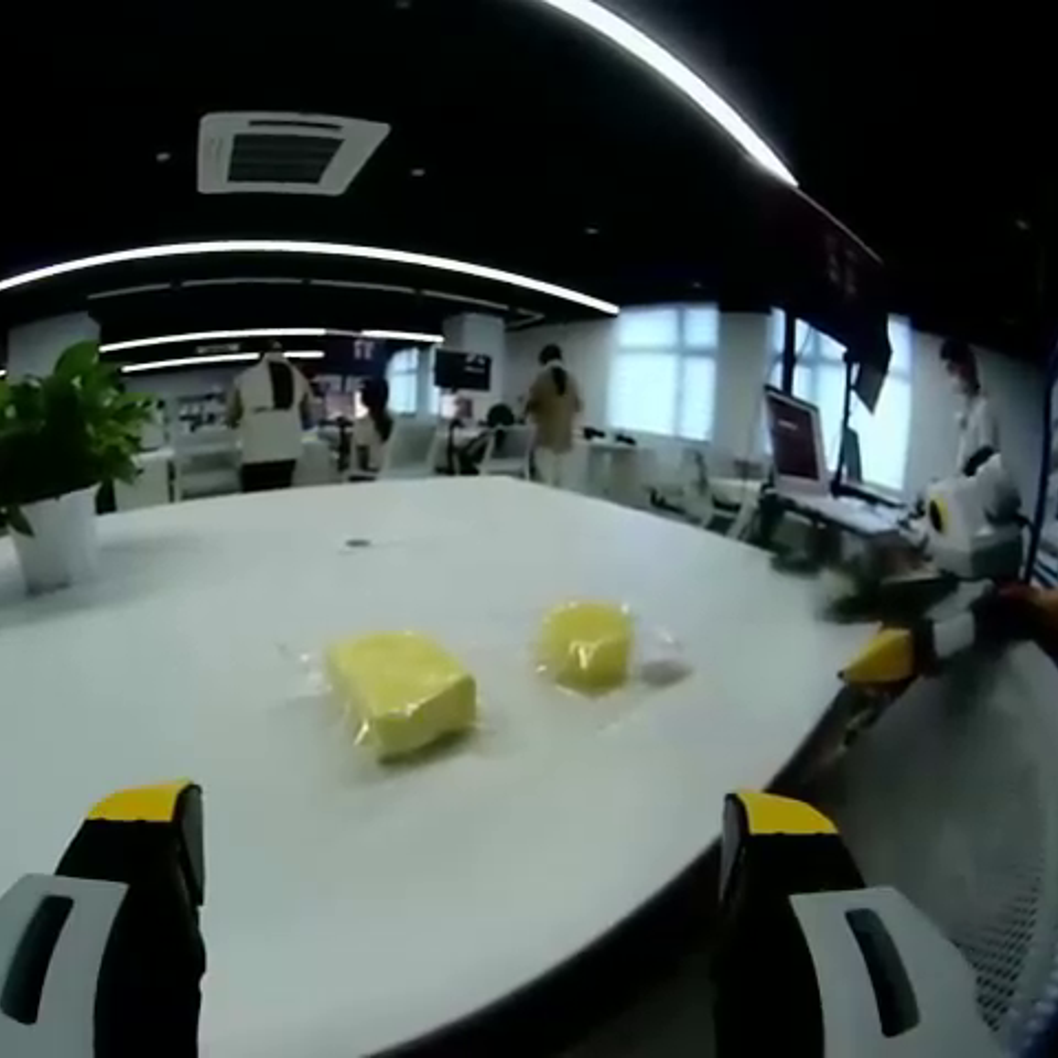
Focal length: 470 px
Can you estimate how wide the square block @ (x=400, y=688) actually is? (in cm)
7.7 centimetres
what is distance of the square block @ (x=400, y=688) to the camera
(in cm)
26.8 centimetres
